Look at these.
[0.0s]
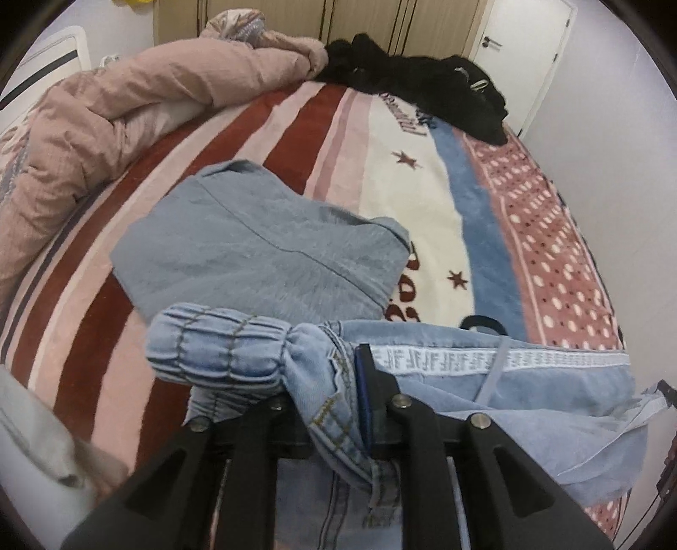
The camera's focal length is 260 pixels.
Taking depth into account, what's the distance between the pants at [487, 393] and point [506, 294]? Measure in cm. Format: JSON {"answer_cm": 13.6}
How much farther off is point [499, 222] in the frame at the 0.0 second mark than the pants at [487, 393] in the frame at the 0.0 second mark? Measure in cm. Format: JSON {"answer_cm": 15.0}
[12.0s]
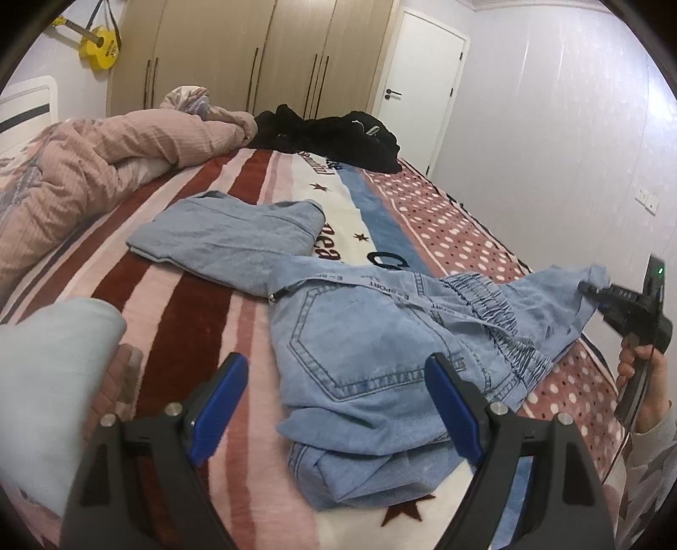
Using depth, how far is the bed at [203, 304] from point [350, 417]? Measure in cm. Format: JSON {"answer_cm": 20.2}
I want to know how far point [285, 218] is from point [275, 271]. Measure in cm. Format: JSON {"answer_cm": 11.5}
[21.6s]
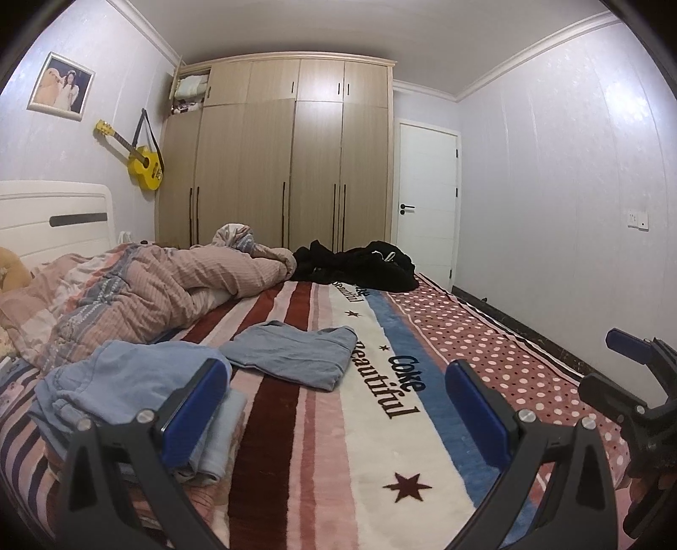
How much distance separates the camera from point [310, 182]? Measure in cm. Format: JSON {"answer_cm": 200.2}
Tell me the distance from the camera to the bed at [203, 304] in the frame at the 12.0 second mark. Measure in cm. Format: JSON {"answer_cm": 25.9}
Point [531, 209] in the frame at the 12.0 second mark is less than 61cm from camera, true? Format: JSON {"answer": false}
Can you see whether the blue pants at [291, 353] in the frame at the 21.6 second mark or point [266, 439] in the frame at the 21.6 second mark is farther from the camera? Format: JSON {"answer": "blue pants at [291, 353] in the frame at the 21.6 second mark"}
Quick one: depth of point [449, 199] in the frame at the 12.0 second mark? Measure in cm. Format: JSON {"answer_cm": 77.5}
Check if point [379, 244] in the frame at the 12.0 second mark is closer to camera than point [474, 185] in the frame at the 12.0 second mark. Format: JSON {"answer": true}
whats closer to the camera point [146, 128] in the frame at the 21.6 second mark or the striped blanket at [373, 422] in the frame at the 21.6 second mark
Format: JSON {"answer": "striped blanket at [373, 422] in the frame at the 21.6 second mark"}
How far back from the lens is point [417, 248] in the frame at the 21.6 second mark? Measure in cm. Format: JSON {"answer_cm": 284.1}
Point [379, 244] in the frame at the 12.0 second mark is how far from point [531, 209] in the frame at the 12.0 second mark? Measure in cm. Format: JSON {"answer_cm": 173.9}
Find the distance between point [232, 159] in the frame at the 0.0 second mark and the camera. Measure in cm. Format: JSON {"answer_cm": 34.0}
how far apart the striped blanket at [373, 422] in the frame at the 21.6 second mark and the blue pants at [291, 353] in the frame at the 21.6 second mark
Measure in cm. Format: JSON {"answer_cm": 21.8}
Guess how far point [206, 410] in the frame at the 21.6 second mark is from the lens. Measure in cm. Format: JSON {"answer_cm": 8.8}
